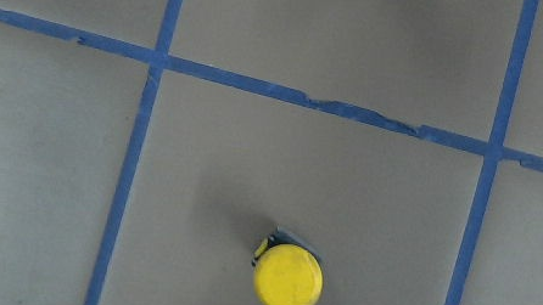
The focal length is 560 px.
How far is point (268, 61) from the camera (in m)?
0.390
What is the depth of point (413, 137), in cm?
38.4
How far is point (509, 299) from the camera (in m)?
0.380
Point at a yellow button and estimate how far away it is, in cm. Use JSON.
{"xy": [287, 275], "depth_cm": 30.9}
